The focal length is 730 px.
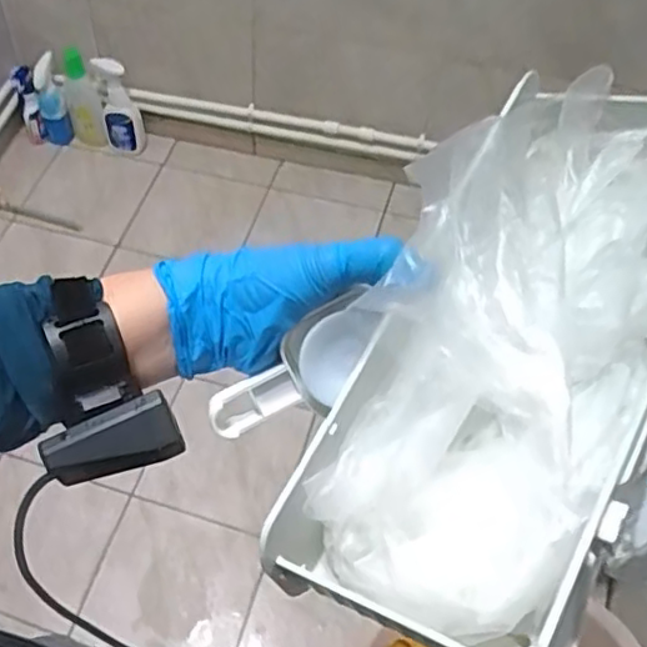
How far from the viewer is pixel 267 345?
15.26 inches

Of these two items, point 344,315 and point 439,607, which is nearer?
point 439,607

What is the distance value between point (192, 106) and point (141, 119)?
0.171m

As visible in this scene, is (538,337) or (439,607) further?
(538,337)

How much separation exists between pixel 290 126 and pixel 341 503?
1.904m

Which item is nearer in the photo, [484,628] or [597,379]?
[484,628]

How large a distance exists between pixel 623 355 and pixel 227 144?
195.8 centimetres

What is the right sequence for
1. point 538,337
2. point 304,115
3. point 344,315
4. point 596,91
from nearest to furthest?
point 538,337
point 344,315
point 596,91
point 304,115

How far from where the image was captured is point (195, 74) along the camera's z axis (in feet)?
6.882

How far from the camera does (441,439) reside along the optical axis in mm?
314

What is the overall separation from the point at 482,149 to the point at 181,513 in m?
1.196

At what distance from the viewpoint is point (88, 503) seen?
1.444 meters

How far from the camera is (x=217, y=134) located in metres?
2.183

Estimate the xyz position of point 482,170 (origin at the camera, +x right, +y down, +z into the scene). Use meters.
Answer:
(0.079, -0.077, 0.402)

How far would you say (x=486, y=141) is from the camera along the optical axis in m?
0.411

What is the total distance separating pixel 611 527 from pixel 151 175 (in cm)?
211.2

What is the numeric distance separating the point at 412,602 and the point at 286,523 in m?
0.061

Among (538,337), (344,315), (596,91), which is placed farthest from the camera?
(596,91)

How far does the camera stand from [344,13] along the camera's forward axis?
1.880 m

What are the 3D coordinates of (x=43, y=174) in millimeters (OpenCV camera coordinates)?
(-885, -465, 2238)

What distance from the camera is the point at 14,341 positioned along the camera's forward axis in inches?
13.77

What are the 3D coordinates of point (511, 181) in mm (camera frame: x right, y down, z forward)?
(91, -69, 396)

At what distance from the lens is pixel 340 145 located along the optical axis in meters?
2.086
